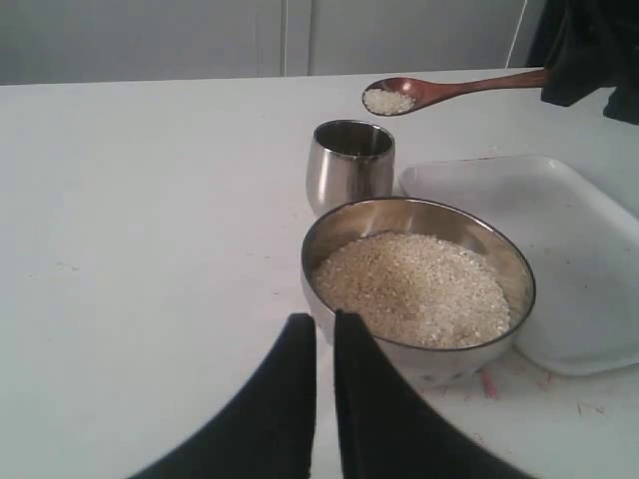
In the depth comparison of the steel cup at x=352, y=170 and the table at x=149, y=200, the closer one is the steel cup.
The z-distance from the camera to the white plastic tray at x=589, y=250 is 48.2 cm.
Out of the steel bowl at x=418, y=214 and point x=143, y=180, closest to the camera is the steel bowl at x=418, y=214.
